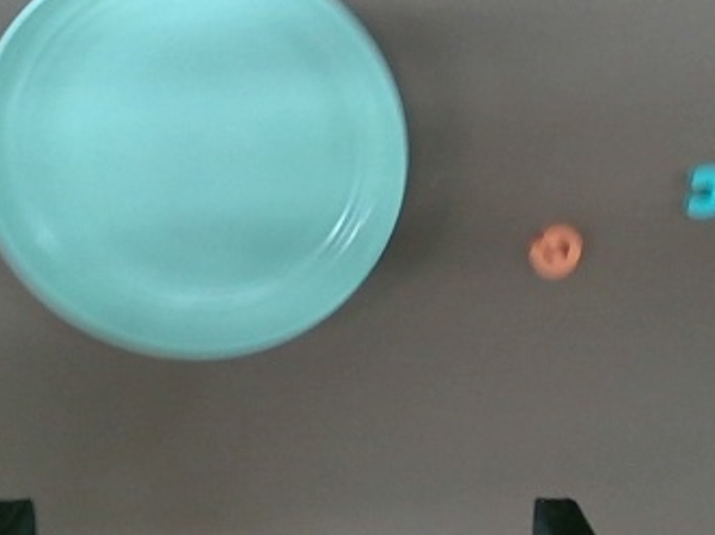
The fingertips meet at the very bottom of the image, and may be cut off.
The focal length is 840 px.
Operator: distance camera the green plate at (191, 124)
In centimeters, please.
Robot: 39.8cm
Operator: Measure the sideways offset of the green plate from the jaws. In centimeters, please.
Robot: Left by 6.0cm
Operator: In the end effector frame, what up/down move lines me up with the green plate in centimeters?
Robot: Up by 7.7cm
